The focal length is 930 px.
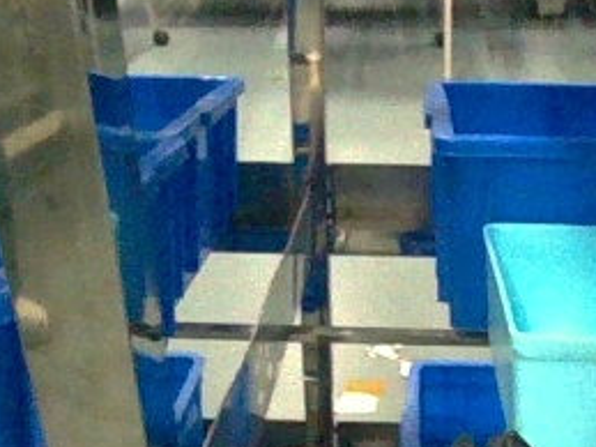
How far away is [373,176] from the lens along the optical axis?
112.9 centimetres

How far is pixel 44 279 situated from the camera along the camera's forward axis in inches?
12.02

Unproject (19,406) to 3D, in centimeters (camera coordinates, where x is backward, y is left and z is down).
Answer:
(-45.3, 13.0, 8.7)

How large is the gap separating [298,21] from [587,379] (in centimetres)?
59.6

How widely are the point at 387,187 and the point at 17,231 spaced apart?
33.84 inches

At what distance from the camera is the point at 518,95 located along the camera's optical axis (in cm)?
105.6

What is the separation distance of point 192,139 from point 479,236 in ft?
0.865

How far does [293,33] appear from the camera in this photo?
1.016 m

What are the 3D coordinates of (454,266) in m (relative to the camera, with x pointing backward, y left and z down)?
(-0.786, -0.134, 0.036)

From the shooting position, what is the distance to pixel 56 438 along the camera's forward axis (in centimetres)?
33.7

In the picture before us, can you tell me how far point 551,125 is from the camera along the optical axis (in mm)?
1056

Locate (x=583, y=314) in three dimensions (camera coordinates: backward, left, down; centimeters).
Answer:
(-75.1, -23.7, 7.5)

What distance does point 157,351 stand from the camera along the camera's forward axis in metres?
0.337

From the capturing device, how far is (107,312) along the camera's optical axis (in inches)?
12.21

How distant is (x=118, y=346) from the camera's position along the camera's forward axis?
0.317 m
